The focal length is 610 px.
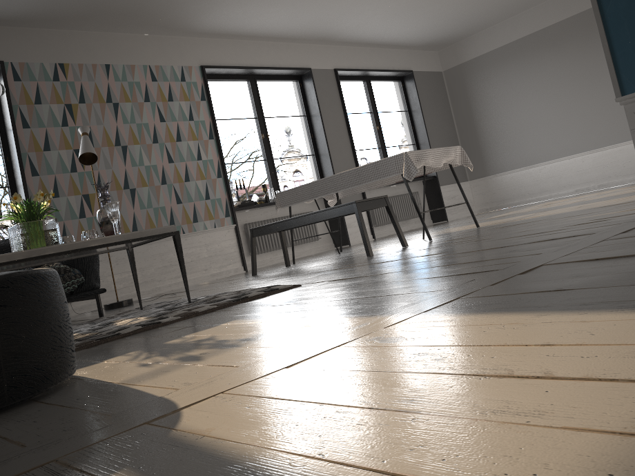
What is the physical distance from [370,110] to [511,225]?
5350 mm

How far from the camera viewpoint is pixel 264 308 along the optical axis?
2686 millimetres

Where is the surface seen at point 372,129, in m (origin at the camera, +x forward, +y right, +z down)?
(54.93, 4.99, -9.89)

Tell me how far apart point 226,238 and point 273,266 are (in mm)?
677

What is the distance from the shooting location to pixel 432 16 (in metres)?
8.66

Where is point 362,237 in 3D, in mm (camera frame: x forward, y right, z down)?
(4842, 358, -5)

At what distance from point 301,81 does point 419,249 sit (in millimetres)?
5118

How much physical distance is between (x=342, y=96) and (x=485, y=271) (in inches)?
281

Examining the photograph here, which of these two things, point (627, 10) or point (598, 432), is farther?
point (627, 10)

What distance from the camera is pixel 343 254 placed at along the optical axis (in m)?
6.41

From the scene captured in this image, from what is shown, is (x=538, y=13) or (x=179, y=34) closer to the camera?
(x=179, y=34)

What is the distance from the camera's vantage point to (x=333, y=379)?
44.3 inches

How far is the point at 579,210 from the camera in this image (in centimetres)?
480

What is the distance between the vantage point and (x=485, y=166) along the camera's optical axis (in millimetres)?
10449

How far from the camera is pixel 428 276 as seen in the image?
245 cm

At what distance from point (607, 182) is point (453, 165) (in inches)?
173

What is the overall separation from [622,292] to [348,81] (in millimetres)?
8566

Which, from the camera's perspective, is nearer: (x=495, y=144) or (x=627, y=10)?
(x=627, y=10)

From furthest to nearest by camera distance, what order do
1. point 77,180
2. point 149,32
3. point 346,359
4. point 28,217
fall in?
point 149,32, point 77,180, point 28,217, point 346,359

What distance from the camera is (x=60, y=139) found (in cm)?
629

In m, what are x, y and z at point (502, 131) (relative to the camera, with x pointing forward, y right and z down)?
(10.09, 3.09, -1.78)

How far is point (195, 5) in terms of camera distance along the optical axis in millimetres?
6526

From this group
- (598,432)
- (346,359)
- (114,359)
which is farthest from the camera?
(114,359)
